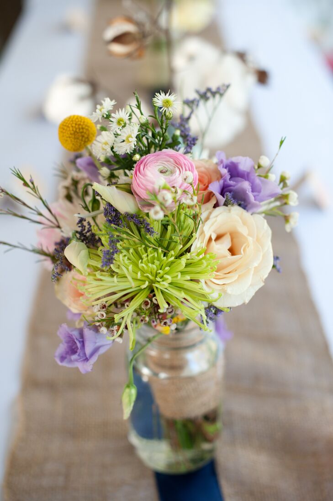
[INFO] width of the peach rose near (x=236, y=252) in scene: 7.2 cm
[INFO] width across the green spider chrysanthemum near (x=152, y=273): 9.6 cm
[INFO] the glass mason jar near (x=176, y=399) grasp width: 7.9 cm
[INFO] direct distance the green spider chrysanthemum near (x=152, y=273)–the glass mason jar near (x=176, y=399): 17.5 cm
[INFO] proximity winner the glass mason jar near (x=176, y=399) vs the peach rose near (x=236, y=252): The peach rose
